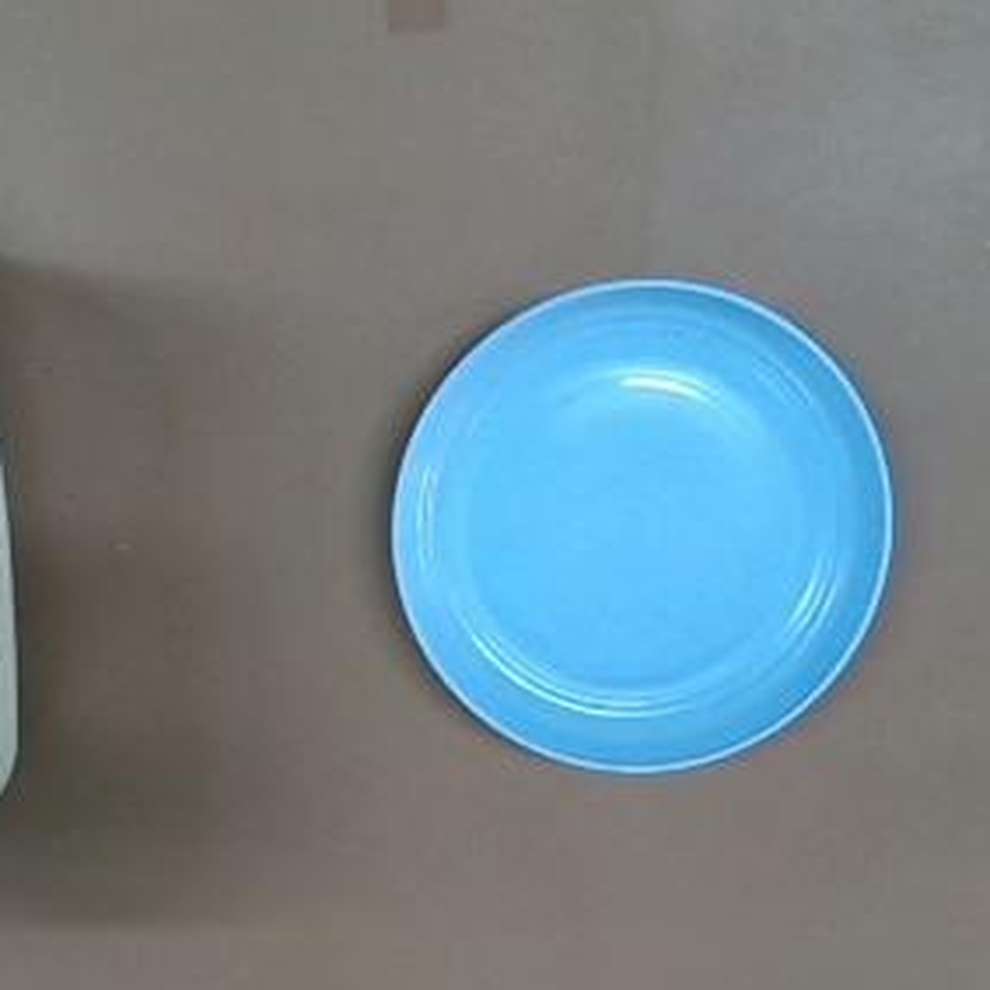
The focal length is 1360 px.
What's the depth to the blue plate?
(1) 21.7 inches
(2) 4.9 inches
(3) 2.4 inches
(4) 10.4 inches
1

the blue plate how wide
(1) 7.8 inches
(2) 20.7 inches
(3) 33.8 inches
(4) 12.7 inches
1

